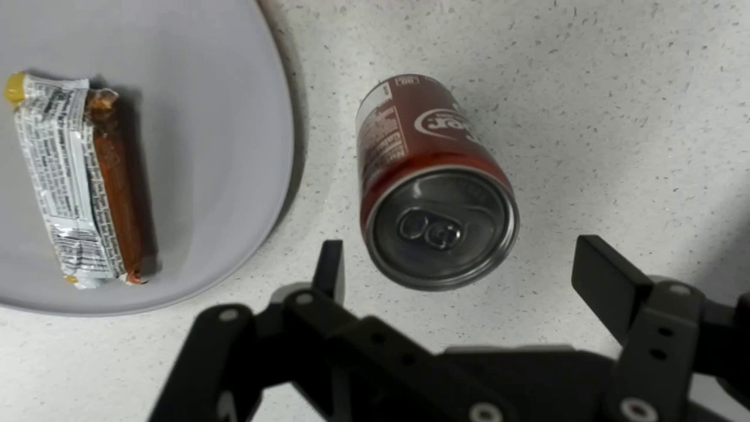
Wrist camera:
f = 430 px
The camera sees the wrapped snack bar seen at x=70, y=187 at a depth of two hundred nine millimetres.
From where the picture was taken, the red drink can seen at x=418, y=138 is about one hundred fifty-two millimetres away.
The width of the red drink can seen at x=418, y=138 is forty-nine millimetres.
